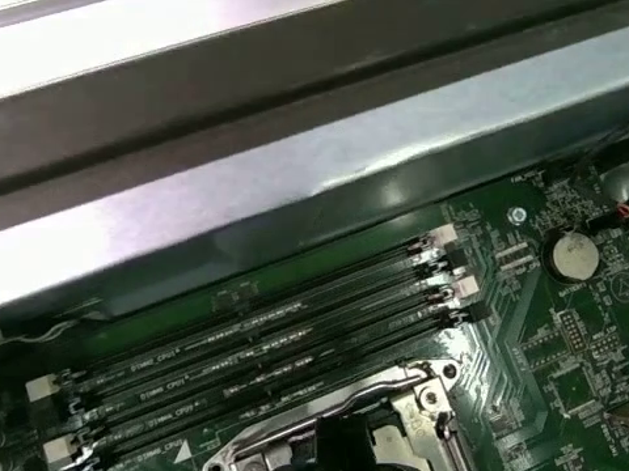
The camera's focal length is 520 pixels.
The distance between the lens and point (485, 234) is 21.4 centimetres.
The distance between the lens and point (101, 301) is 16.1 centimetres.
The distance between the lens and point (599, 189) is 22.4 centimetres.
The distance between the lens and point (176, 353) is 19.0 centimetres.
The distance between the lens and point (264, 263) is 19.0 centimetres.
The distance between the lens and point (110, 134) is 4.9 centimetres.
